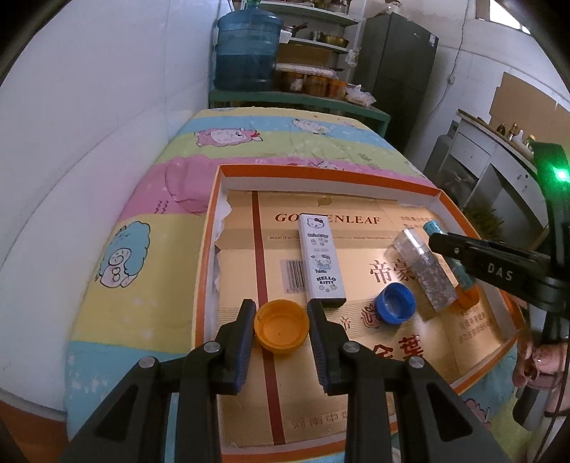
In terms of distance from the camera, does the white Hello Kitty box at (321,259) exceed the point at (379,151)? No.
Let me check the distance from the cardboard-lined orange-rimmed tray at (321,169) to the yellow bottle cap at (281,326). 16 cm.
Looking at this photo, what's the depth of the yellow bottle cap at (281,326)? 11 cm.
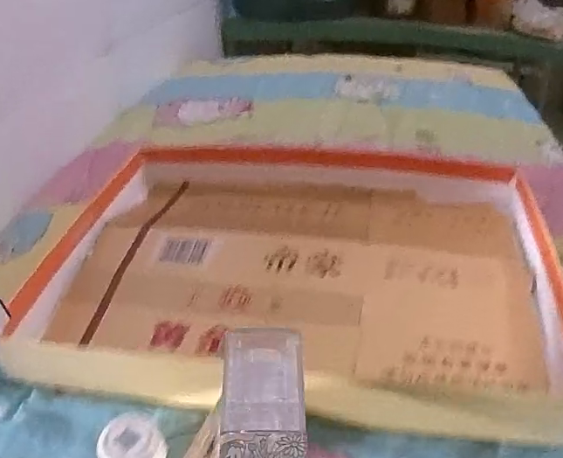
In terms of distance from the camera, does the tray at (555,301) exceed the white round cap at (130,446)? Yes.
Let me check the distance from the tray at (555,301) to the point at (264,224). 20 cm.
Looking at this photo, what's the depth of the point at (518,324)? 28 cm.
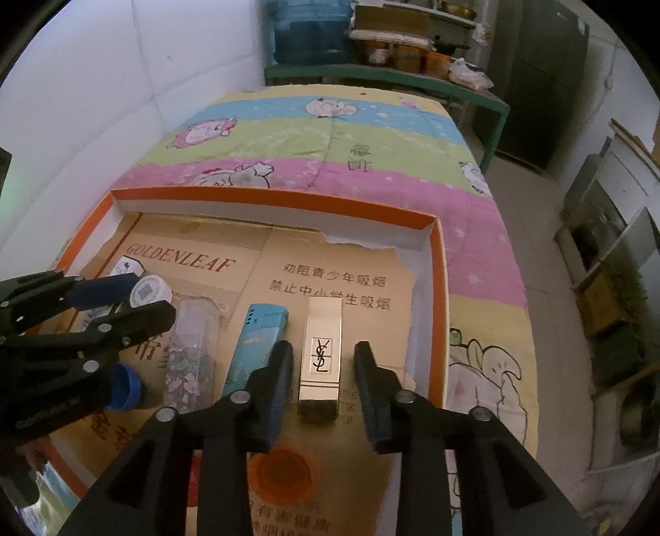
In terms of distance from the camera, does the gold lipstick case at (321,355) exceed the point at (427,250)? No.
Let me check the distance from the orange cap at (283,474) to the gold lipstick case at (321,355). 6 cm.
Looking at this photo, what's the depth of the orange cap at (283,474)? 9 cm.
